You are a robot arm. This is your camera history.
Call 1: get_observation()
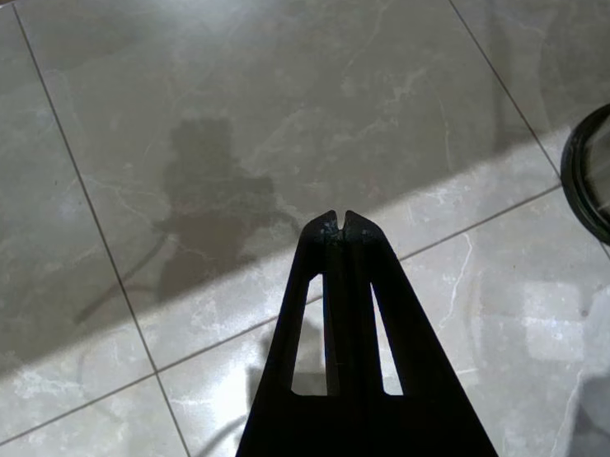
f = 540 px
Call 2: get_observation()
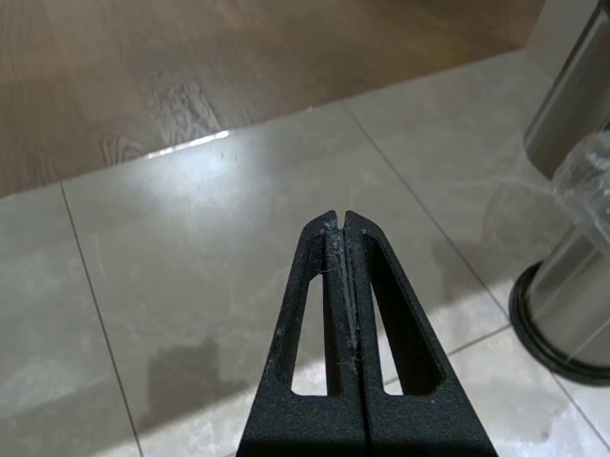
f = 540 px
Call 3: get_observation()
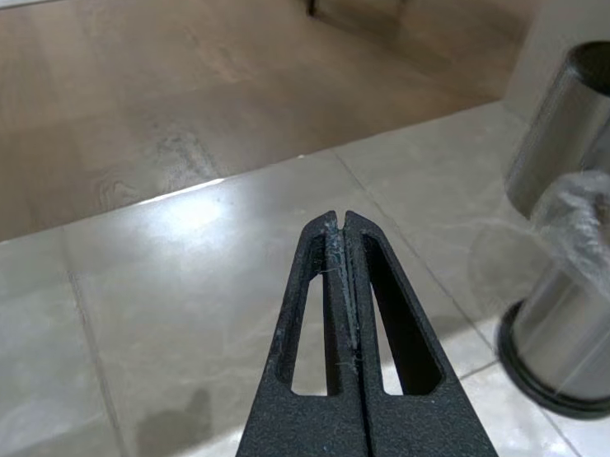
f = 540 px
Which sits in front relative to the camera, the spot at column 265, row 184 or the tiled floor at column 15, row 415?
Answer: The tiled floor at column 15, row 415
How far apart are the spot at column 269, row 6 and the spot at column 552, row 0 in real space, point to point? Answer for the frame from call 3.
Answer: Around 36.9 inches
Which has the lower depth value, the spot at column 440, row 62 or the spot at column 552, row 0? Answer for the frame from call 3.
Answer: The spot at column 552, row 0
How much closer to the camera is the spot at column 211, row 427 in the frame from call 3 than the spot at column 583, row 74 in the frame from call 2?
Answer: 6.7 inches
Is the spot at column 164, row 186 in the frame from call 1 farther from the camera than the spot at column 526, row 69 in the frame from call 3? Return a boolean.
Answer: False
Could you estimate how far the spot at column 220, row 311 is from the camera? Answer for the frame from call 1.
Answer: Around 27.5 inches
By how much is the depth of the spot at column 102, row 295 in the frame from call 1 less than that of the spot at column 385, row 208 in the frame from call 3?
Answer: 18.2 inches
